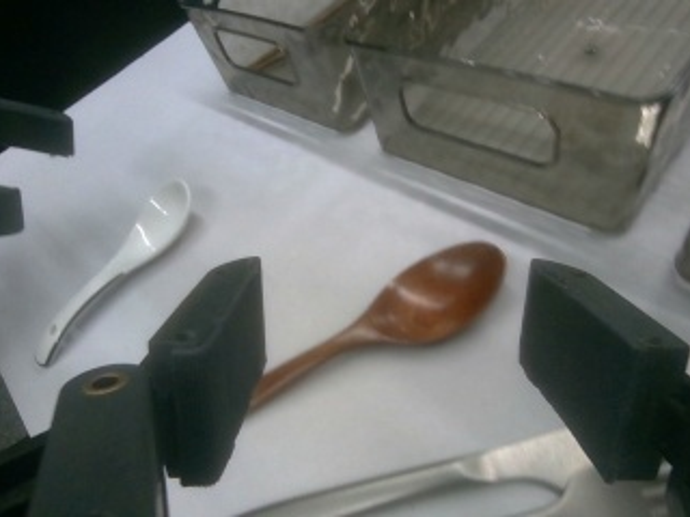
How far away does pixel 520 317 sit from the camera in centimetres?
20.7

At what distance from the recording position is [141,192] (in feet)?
1.132

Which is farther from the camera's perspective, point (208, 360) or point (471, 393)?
point (471, 393)

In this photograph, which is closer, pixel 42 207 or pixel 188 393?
pixel 188 393

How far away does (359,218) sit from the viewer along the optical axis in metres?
0.269

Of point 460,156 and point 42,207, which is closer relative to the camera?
point 460,156

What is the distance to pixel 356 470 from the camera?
18.8 cm

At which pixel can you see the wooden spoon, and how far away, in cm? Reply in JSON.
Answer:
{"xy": [402, 313], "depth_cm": 21.0}

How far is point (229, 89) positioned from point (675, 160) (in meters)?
0.326

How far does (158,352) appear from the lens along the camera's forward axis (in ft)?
0.216

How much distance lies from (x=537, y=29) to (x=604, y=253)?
7.66 inches

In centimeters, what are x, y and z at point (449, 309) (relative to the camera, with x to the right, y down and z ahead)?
(4.5, 2.2, 20.2)

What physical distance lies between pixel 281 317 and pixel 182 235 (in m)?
0.104

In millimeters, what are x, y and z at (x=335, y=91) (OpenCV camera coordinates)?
(-6, -103, 290)

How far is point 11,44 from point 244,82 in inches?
31.20

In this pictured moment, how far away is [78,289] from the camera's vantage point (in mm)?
301

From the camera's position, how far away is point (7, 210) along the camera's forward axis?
0.200 m

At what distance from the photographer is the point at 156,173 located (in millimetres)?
354
